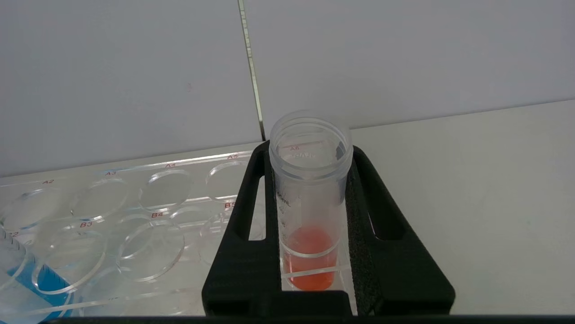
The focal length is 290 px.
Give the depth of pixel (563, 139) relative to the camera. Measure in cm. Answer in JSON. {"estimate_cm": 28.0}
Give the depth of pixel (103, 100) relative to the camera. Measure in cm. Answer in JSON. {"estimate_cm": 25.8}
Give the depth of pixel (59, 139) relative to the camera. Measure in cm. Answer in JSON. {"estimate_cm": 28.3}
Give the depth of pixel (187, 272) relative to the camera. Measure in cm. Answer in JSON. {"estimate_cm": 20.2}
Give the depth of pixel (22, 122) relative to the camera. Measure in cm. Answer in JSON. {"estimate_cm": 26.7}
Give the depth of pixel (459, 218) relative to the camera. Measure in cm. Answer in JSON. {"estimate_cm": 22.5}
